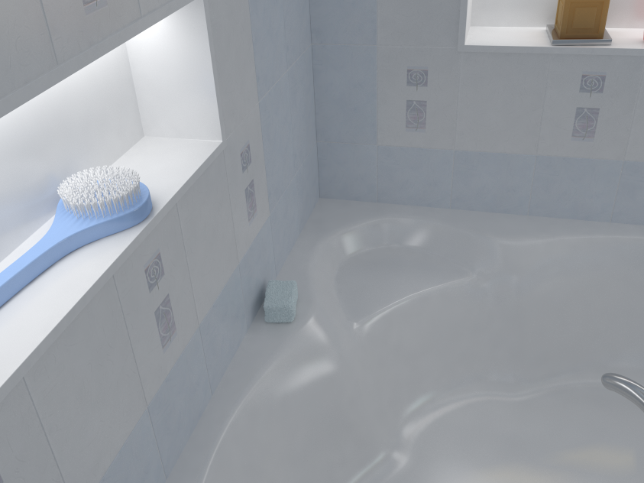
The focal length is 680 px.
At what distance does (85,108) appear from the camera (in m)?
1.34

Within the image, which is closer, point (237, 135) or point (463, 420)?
point (237, 135)

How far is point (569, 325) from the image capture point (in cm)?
219

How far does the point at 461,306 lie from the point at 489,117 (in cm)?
59

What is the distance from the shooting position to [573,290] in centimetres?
217

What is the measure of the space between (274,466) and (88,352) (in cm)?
75

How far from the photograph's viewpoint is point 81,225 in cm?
117

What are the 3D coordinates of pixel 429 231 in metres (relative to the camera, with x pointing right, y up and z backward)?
(0.36, 0.03, -2.28)

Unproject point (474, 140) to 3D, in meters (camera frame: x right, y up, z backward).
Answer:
(0.48, 0.32, -2.19)

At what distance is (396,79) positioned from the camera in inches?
84.5

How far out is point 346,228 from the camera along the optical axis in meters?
2.27

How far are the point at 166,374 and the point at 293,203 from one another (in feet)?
2.92

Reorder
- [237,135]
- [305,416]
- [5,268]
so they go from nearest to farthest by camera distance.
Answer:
[5,268] → [237,135] → [305,416]

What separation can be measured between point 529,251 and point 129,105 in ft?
4.28

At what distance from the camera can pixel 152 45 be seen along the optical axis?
56.8 inches

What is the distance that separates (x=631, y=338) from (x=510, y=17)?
1.08 metres

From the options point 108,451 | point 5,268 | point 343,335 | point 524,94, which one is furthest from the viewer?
point 524,94

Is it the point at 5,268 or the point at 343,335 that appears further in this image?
the point at 343,335

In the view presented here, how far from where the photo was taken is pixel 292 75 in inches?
78.7

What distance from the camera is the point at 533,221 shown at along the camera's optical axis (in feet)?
7.37

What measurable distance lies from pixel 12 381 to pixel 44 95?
555mm

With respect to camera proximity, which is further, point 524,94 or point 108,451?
point 524,94

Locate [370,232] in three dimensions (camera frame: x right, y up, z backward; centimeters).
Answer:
(16, 3, -231)
